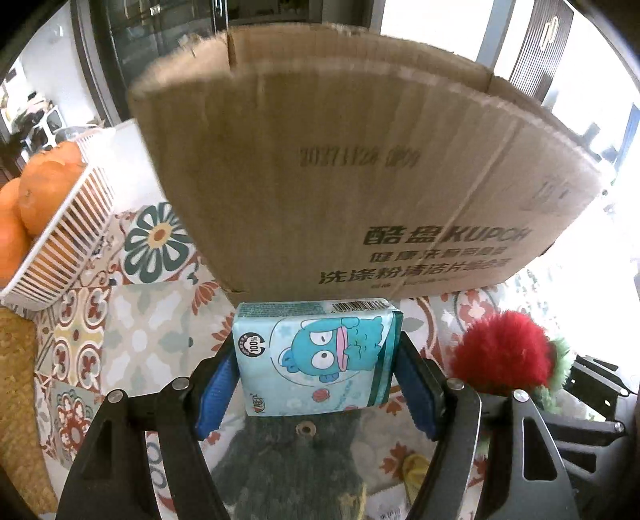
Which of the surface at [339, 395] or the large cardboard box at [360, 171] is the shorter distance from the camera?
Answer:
The large cardboard box at [360, 171] is closer to the camera.
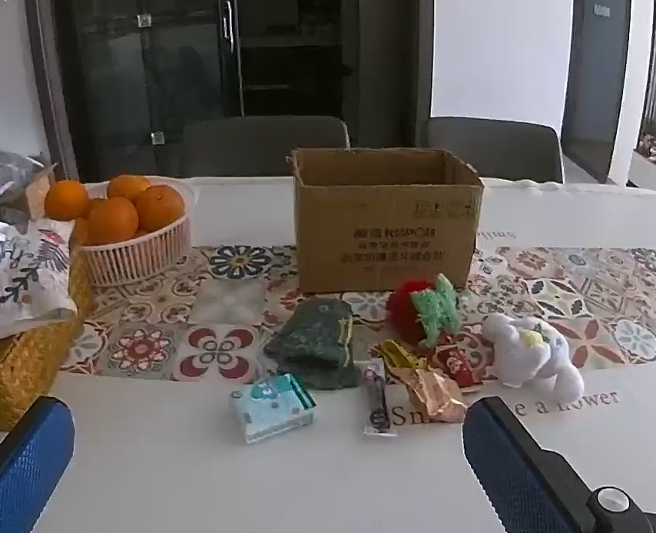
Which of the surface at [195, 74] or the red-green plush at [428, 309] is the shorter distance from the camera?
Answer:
The red-green plush at [428, 309] is closer to the camera.
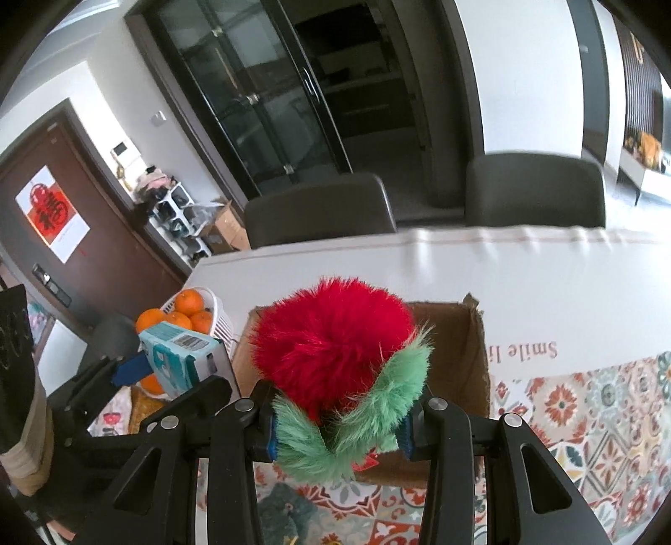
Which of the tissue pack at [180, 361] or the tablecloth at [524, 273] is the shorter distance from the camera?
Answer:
The tissue pack is closer to the camera.
